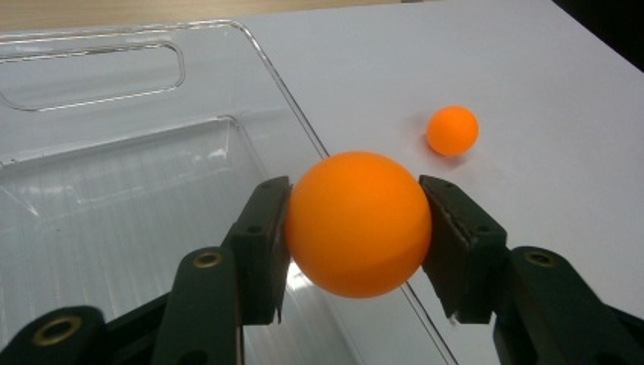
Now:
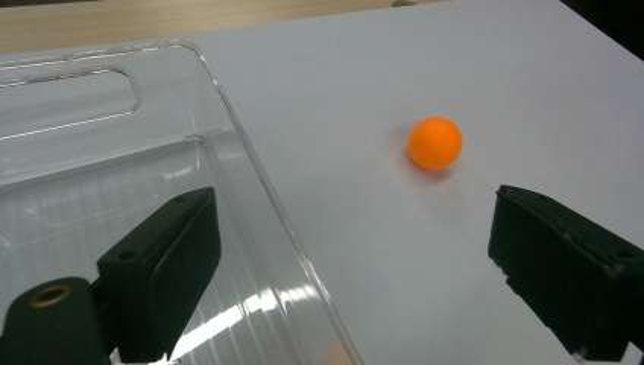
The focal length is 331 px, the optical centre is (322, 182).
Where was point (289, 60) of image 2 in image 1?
[310, 47]
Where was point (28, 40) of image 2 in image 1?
[53, 16]
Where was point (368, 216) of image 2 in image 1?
hidden
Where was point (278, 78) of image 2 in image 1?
[301, 64]
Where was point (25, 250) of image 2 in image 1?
[73, 218]
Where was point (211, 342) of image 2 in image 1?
hidden
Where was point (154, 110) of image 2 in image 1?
[185, 90]
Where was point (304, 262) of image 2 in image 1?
hidden
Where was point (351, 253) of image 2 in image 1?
hidden
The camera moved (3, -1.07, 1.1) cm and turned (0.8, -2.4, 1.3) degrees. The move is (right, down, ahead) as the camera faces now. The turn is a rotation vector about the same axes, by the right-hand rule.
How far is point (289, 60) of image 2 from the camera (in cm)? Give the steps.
Same point in image 1: (310, 47)
Lens distortion: small
Corrected for the turn = (310, 47) rotated by (-0.8, 2.4, -1.3) degrees = (321, 53)
Parallax in x = 321 − 289 = 32 px
Pixels from centre = 321 − 322 = -1 px
Depth = (focal length × move right − pixels from centre × move ahead) ÷ parallax = (331 × 3 − (-1) × 1.1) ÷ 32 = (993 − (-1.1)) ÷ 32 = 994.1 ÷ 32 = 31.1 cm
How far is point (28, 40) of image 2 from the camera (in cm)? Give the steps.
Same point in image 1: (53, 16)
Lens distortion: small
Corrected for the turn = (53, 16) rotated by (-0.8, 2.4, -1.3) degrees = (73, 33)
Parallax in x = 73 − 28 = 45 px
Pixels from centre = 73 − 322 = -249 px
Depth = (focal length × move right − pixels from centre × move ahead) ÷ parallax = (331 × 3 − (-249) × 1.1) ÷ 45 = (993 − (-273.9)) ÷ 45 = 1266.9 ÷ 45 = 28.2 cm
